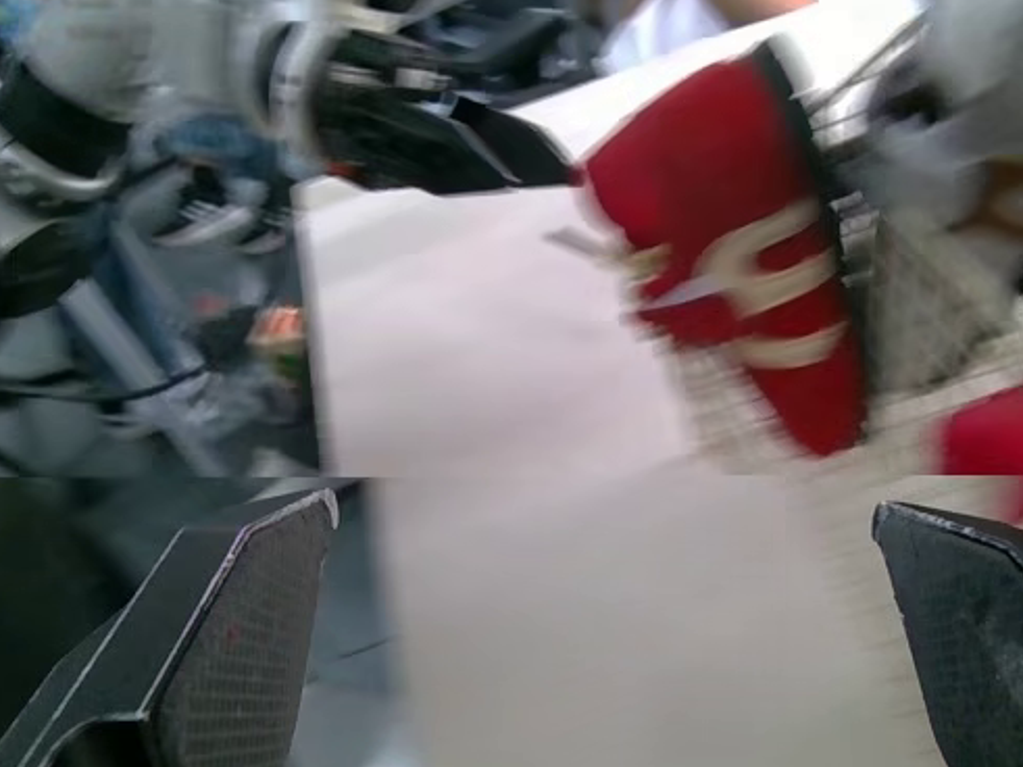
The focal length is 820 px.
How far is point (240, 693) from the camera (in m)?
0.072
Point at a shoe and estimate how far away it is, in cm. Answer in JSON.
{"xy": [711, 184], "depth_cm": 22.8}
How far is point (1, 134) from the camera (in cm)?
37.4
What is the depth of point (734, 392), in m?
0.312
